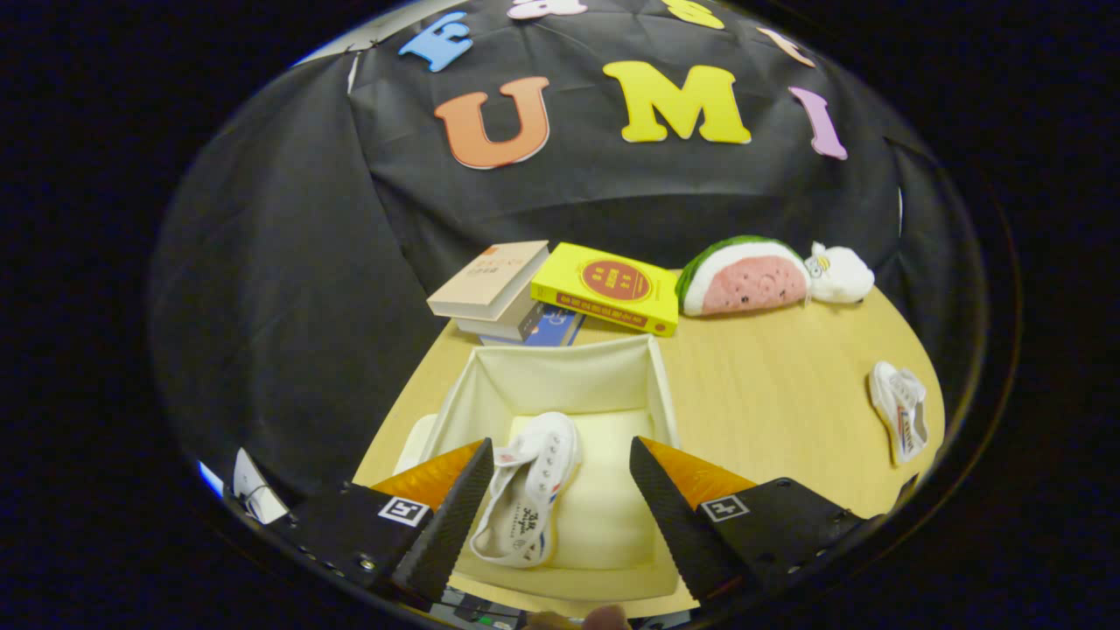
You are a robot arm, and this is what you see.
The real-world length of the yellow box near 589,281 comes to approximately 0.26 meters.
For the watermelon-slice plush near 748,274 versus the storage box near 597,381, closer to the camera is the storage box.
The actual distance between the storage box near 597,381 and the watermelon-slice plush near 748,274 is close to 0.36 meters.
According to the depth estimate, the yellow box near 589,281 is 0.50 meters from the camera.
